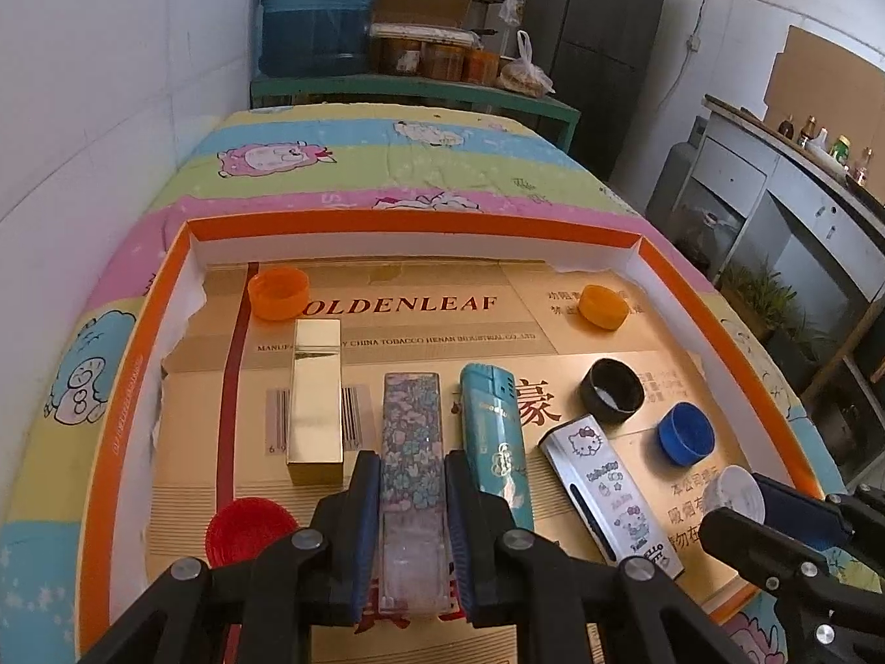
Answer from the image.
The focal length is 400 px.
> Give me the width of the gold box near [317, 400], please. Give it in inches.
0.7
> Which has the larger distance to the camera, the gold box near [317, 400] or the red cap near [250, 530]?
gold box
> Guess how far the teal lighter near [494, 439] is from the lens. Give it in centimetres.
13.7
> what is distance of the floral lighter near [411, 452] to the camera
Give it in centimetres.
12.0
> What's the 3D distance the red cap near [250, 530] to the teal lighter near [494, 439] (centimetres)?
8.8
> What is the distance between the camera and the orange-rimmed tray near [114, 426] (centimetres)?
10.4
